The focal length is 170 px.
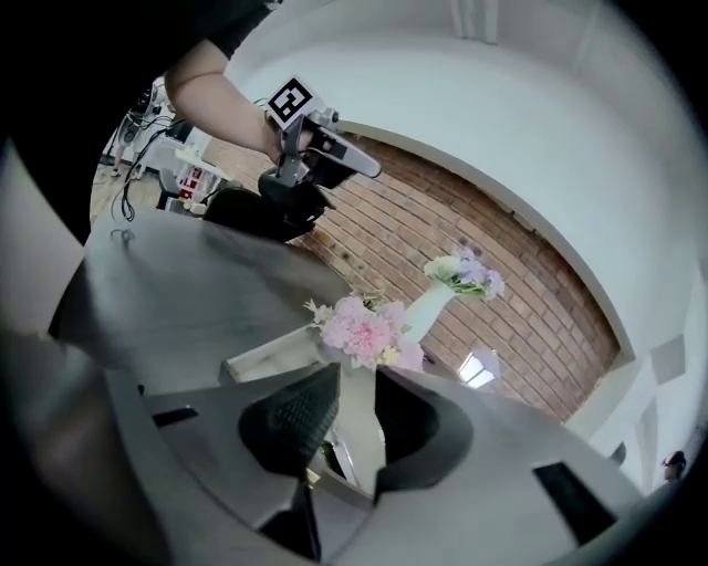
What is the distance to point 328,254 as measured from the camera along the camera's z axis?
847 mm

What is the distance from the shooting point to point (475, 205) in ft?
1.939

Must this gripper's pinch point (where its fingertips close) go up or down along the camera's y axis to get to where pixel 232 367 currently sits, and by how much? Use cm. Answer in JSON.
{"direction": "down", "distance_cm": 3.4}

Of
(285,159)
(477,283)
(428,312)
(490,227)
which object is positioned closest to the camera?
(285,159)

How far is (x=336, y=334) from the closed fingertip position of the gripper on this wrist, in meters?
0.135

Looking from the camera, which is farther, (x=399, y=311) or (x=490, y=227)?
(x=490, y=227)

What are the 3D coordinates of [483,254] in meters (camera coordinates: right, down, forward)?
(0.523, -0.116, 0.584)

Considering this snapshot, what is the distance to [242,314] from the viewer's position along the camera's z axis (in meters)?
0.242

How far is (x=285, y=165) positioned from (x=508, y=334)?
2.942 feet

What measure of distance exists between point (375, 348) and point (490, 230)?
704 mm

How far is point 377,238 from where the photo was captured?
2.468 feet

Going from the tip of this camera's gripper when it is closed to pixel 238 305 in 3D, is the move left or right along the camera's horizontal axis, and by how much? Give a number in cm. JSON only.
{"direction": "left", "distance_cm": 19.3}

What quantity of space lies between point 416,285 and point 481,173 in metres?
0.521

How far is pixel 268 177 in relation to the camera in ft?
1.406

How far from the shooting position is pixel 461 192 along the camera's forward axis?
2.002 feet

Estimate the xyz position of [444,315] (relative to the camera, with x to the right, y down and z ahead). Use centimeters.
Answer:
(36.5, 13.5, 64.2)

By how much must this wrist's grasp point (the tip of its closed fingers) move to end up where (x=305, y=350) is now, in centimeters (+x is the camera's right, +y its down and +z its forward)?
(-7.6, 5.9, 15.1)

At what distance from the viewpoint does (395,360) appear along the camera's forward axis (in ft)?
0.770

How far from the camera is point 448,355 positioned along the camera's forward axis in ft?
2.054

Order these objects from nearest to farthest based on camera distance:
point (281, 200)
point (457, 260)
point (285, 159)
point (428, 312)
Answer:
1. point (285, 159)
2. point (457, 260)
3. point (428, 312)
4. point (281, 200)

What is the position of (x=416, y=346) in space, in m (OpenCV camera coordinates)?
(0.099, 0.105, 0.257)

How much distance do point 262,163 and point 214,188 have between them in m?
0.654

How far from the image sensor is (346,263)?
2.647ft

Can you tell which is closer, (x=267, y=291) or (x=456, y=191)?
(x=267, y=291)

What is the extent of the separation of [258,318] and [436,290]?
1.417 ft

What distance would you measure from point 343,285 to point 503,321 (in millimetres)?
695

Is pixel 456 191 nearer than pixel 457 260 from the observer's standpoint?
No
